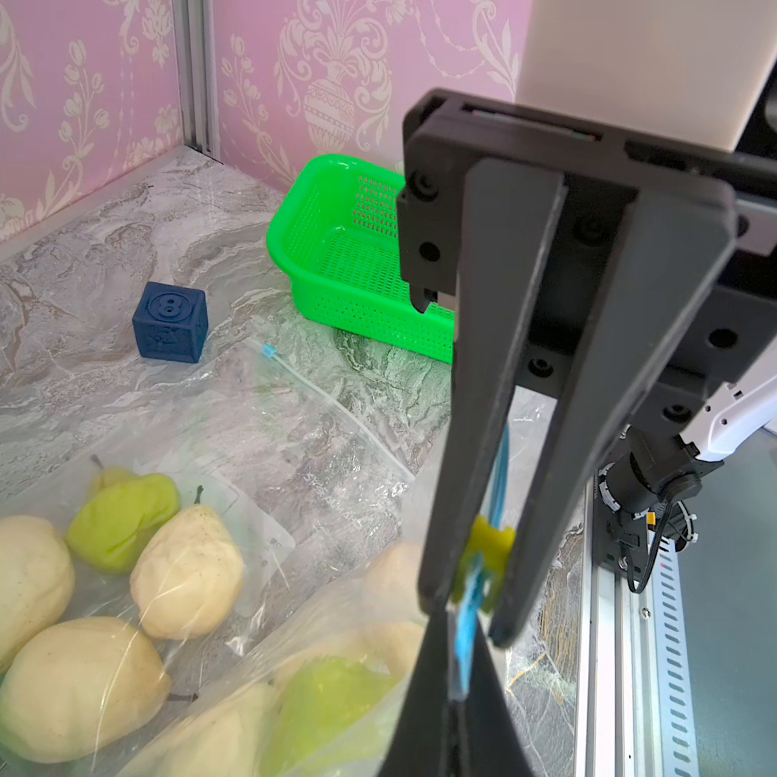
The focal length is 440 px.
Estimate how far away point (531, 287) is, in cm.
8.2
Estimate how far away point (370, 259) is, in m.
0.67
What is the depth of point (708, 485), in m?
0.64
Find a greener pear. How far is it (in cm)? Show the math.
Pixel: (123, 512)
Endpoints: (90, 494), (151, 536)
Size in pixels = sqrt((151 - 90)^2 + (536 - 494)^2) = 74 px
Real size ≈ 5.1 cm
Distance = focal length * real size / size in pixels = 440 * 5.1 / 74 = 30.3 cm
